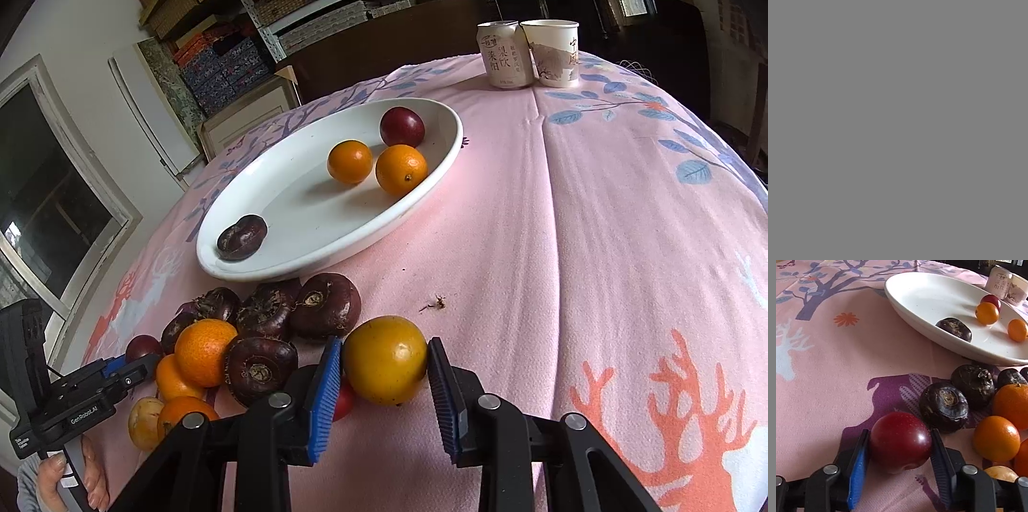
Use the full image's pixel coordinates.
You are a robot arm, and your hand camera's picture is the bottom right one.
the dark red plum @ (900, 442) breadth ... 1.5 inches
